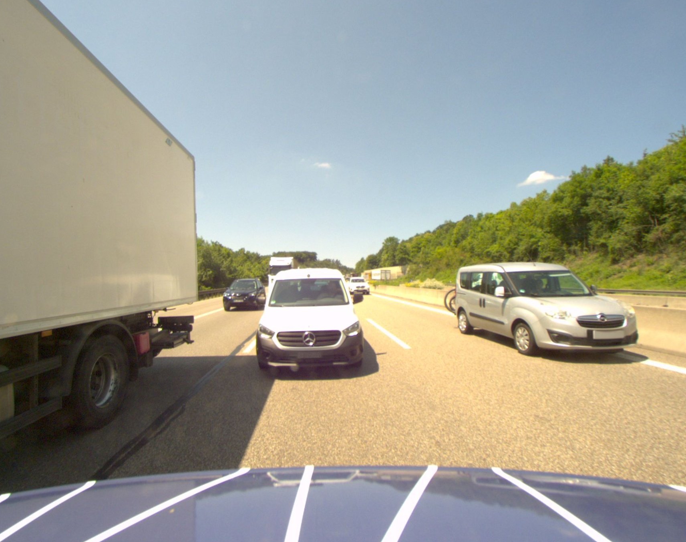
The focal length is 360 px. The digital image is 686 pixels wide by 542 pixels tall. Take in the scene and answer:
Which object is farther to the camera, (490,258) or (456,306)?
(490,258)

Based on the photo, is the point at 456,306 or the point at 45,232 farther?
the point at 456,306

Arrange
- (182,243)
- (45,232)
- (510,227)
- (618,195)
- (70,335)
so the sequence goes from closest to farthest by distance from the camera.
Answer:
(45,232) < (70,335) < (182,243) < (618,195) < (510,227)

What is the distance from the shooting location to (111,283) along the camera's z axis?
12.7 ft

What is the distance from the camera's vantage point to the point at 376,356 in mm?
7744

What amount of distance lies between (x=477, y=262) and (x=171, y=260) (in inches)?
3197

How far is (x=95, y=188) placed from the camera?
3593 millimetres

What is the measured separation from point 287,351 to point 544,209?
6460cm

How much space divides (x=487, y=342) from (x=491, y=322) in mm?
1090

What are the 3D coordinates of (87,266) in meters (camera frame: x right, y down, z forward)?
(-2.59, -0.04, 3.44)

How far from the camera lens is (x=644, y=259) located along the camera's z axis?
42820 millimetres

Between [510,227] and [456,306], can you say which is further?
[510,227]

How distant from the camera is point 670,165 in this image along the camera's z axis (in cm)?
3918

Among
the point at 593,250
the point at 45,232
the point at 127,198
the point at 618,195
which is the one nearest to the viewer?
the point at 45,232

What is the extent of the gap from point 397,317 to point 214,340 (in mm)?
7828

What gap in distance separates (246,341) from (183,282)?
424 cm

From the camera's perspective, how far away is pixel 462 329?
10.2m

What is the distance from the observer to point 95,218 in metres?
3.63

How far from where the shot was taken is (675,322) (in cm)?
731

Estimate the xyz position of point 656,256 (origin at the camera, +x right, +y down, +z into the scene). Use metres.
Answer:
(32.97, -1.43, 42.31)

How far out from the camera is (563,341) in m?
7.16

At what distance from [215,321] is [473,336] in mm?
9779

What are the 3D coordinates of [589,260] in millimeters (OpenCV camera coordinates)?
(31928, -1242, 51325)
